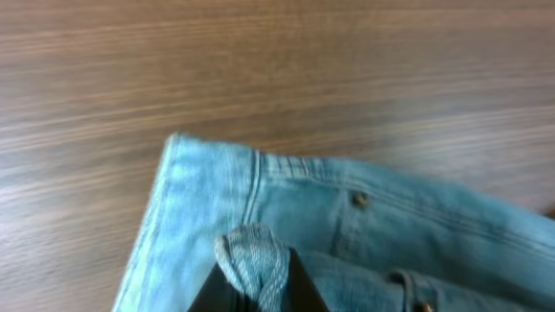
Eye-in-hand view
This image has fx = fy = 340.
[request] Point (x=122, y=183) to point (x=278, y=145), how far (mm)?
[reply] 74
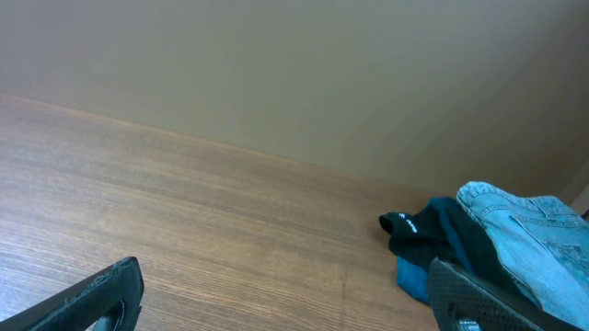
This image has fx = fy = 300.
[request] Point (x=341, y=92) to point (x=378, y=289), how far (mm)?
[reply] 356
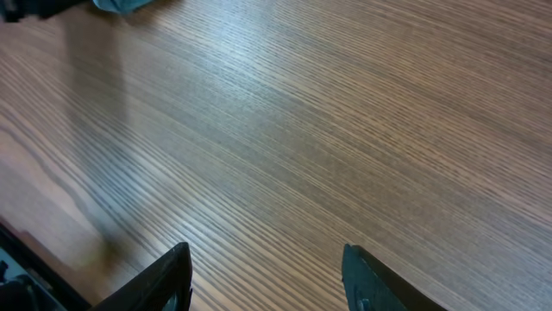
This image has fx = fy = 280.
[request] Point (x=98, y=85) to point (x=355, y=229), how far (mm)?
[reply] 344
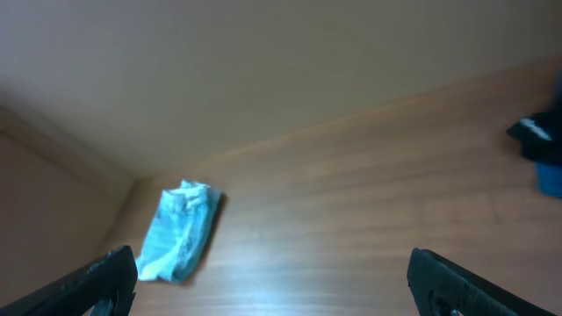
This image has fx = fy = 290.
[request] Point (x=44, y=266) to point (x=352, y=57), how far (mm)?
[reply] 1033
